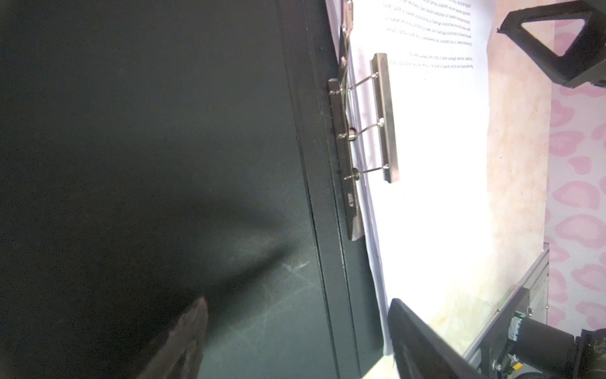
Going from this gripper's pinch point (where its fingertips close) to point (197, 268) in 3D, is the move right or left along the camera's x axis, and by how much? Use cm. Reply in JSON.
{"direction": "left", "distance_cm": 4.2}

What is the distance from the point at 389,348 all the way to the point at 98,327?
18.6 cm

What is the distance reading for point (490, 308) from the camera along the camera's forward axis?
1.021ft

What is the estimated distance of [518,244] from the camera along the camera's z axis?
1.211ft

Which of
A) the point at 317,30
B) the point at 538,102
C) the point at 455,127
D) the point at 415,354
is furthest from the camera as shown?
the point at 538,102

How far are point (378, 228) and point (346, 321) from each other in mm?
64

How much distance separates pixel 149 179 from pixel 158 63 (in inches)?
1.63

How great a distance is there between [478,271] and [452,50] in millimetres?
253

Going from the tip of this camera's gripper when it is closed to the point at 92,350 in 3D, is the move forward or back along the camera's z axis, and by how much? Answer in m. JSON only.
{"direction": "back", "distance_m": 0.018}

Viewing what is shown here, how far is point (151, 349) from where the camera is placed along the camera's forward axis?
0.218 ft

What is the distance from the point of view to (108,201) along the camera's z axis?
76 mm

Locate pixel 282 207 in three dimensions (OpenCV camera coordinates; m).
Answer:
(-0.007, 0.009, 0.113)

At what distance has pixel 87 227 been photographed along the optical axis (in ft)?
0.241

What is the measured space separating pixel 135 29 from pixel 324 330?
6.60 inches

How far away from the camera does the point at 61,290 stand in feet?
0.232

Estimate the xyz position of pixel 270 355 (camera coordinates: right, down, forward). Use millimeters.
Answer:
(-13, 84, 114)

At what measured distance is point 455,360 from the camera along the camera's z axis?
0.061 m

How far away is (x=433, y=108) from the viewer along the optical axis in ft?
0.607

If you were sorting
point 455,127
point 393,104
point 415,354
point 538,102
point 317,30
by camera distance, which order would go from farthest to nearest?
point 538,102 → point 455,127 → point 393,104 → point 317,30 → point 415,354

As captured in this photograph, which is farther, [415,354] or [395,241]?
[395,241]

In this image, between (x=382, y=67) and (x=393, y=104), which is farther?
(x=393, y=104)

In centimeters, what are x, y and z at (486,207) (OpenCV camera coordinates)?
(24.1, 2.1, 26.7)

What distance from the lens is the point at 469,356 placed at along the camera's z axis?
0.273 metres

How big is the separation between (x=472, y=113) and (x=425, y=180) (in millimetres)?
107

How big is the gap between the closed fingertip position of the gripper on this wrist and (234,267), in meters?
0.033

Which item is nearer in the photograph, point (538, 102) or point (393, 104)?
point (393, 104)

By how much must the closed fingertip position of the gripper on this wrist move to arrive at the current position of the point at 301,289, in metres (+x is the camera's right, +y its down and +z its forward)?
(0.004, 0.003, 0.028)
